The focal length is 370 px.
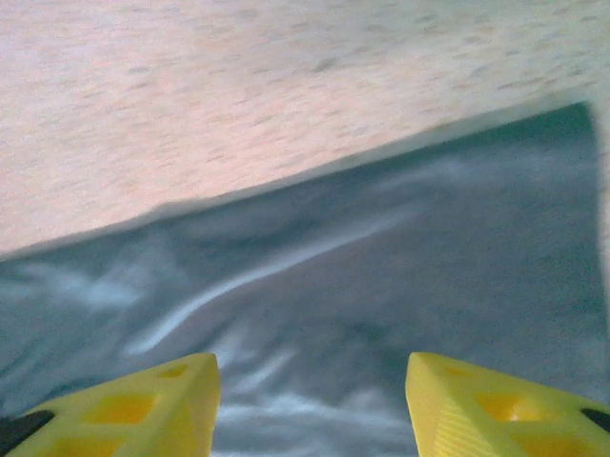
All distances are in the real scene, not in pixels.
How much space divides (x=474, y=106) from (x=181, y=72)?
0.14 meters

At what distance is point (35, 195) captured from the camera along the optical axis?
10.19 inches

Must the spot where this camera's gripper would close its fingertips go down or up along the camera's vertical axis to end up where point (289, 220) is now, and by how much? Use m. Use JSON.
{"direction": "up", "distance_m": 0.041}

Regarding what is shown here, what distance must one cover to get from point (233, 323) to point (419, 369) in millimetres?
158

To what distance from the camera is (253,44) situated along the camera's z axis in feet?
0.58

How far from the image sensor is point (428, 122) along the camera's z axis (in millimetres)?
159

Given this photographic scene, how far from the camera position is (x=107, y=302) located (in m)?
0.26

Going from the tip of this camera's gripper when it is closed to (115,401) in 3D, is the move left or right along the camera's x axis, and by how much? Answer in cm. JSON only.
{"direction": "left", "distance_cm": 3.8}

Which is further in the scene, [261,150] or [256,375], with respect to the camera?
[256,375]

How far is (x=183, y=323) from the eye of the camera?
0.24 m

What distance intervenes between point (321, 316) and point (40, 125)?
0.22 m

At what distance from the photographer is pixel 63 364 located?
0.965 ft

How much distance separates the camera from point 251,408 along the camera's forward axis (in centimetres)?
23.4

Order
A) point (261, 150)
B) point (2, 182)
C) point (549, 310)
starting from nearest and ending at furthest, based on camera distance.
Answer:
point (549, 310)
point (261, 150)
point (2, 182)

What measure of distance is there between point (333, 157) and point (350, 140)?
0.01m

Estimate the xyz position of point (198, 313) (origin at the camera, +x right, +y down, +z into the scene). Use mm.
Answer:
(-67, 50, 231)

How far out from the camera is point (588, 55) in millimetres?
135

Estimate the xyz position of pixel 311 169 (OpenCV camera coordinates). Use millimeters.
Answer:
(2, -31, 183)

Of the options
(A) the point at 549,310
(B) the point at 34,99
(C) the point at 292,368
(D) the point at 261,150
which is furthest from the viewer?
(B) the point at 34,99

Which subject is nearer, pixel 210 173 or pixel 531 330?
pixel 531 330

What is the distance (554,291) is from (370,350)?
0.293ft

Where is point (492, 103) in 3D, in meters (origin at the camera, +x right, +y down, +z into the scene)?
(0.075, -0.052, 0.149)

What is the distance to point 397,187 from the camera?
0.17m

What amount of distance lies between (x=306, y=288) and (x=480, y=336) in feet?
0.29

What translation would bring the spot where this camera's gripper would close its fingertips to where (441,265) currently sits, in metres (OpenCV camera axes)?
(0.061, -0.019, 0.078)

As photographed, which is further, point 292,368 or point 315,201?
point 292,368

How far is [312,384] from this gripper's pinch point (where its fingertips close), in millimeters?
131
